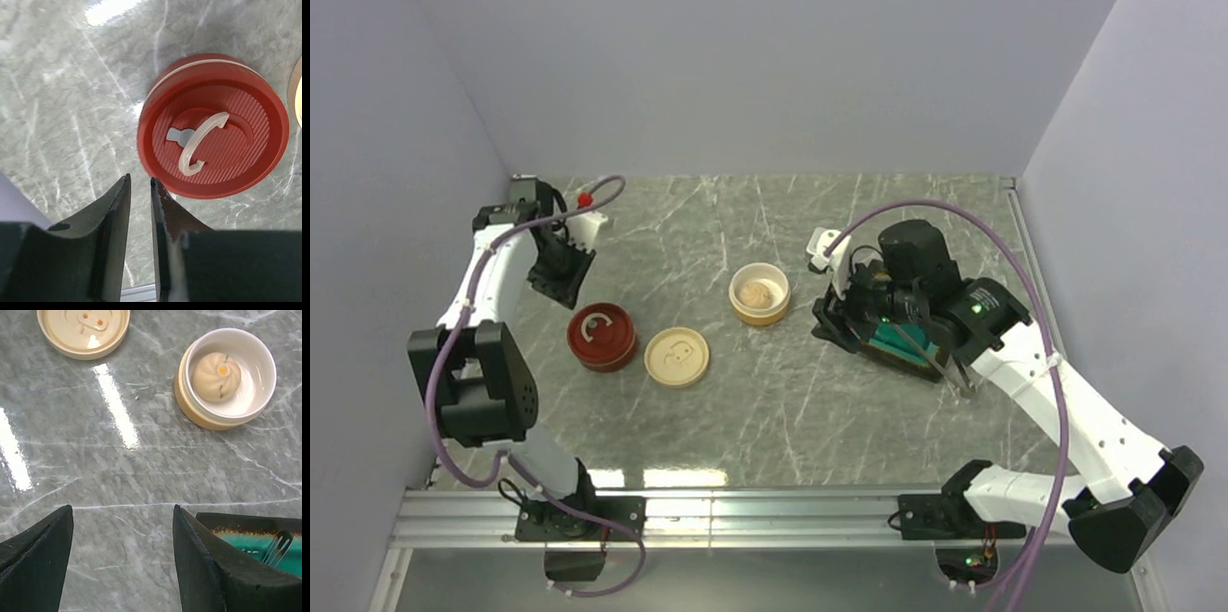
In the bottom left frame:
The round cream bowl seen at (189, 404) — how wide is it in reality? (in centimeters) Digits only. 11.8
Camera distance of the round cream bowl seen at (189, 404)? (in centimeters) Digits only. 37.0
